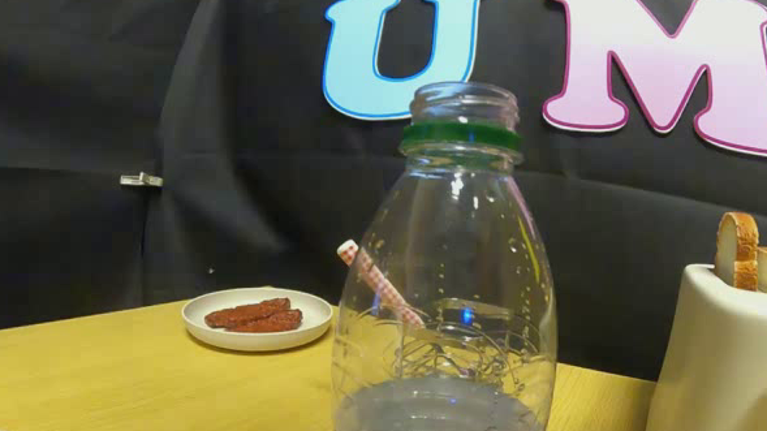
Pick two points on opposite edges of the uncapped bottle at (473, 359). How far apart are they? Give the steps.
Physical size: about 6.3 cm
Edges: (331, 359), (556, 359)
Apparent size = 556 - 331 = 225 px
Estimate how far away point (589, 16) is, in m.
0.46
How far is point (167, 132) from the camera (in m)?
0.85
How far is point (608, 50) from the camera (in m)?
0.45
